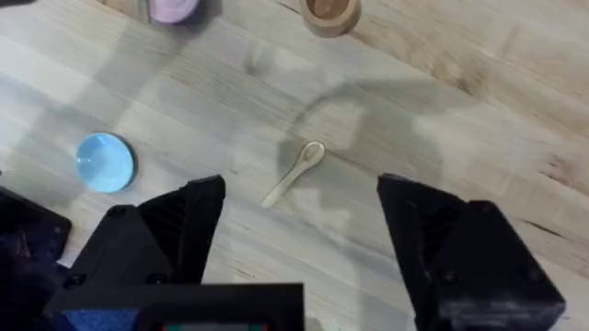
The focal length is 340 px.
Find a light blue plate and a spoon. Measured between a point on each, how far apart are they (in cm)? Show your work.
Light blue plate: pixel (105, 164), depth: about 44.4 cm
Spoon: pixel (311, 154), depth: about 42.2 cm
Difference across the image: about 27.1 cm
Depth difference = 44.4 - 42.2 = 2.2 cm
Total distance = sqrt(difference across the image^2 + depth difference^2) = sqrt(27.1^2 + 2.2^2) = 27.2 cm
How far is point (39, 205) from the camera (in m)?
0.468
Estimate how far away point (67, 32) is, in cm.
42.1
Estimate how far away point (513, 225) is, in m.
0.418
